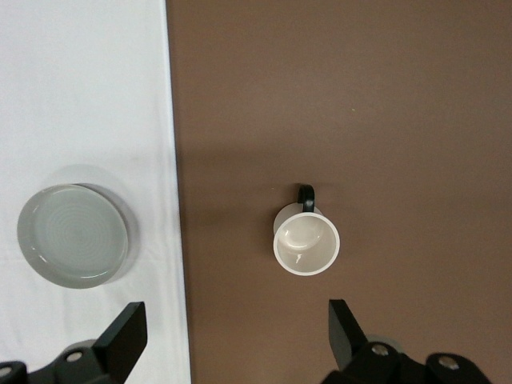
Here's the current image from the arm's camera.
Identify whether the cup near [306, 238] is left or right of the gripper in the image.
right

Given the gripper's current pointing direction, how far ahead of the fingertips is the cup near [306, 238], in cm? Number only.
35.5

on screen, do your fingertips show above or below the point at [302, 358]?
above

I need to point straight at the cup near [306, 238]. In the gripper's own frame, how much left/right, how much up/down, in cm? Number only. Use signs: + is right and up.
(9.7, -5.7)

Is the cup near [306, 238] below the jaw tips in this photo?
no

